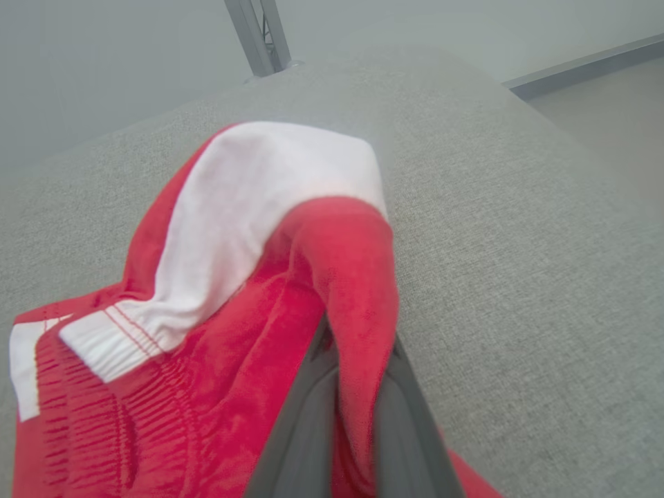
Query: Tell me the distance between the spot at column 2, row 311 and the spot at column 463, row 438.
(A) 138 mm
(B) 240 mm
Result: B
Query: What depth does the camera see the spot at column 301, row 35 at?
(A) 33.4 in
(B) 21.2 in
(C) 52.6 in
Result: B
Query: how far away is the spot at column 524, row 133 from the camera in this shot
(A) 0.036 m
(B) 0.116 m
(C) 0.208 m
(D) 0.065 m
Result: C
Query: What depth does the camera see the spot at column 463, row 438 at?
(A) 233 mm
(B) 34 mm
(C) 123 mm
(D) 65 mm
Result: C
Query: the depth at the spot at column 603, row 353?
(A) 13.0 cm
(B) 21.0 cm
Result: A
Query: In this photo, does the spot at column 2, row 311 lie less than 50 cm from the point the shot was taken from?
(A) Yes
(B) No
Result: A
